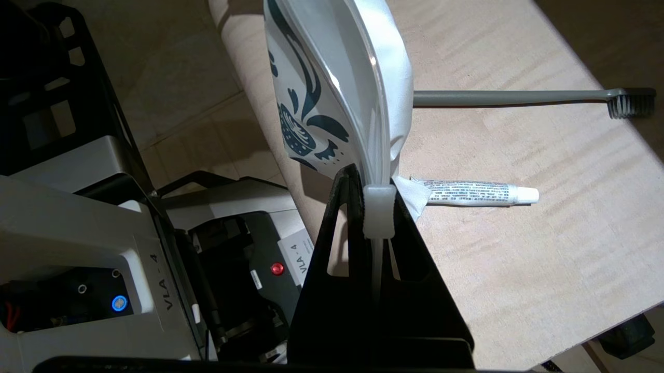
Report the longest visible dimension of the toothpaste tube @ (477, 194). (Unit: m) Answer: roughly 0.063m
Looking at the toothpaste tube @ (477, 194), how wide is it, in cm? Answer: roughly 1.5cm
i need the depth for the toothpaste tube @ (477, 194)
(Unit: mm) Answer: roughly 198mm
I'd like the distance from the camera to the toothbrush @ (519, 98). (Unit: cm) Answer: roughly 21.4cm
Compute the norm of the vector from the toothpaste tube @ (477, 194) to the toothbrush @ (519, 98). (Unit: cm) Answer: roughly 7.2cm
